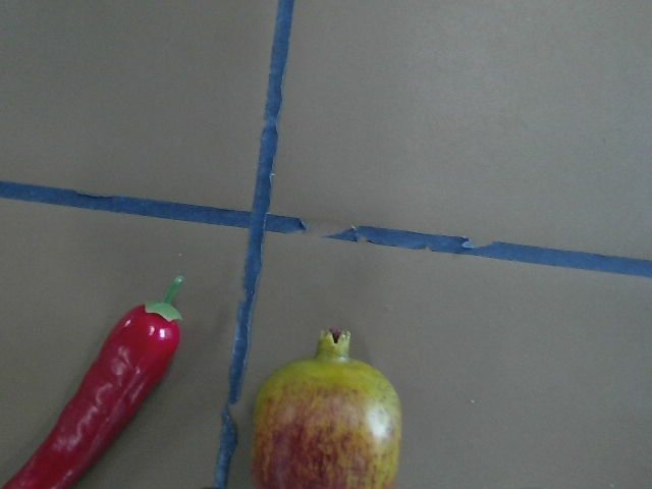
Input: Please report the distance between the lens and point (542, 78). Tell me briefly.
Output: Close to 29.2 cm.
Input: At what distance from the camera does point (508, 48) appear? Tell me briefly.
Output: 29.4 cm, roughly.
Input: how far away is point (23, 283) from the camera in this shot
Tell me briefly.
Output: 27.3 cm or so.
Input: I'd like the distance from the camera to point (177, 271). Tell me briefly.
Output: Close to 27.5 cm.
Input: How far away does point (488, 67) sit from the point where this was shot? Tell me briefly.
Output: Roughly 29.2 cm.
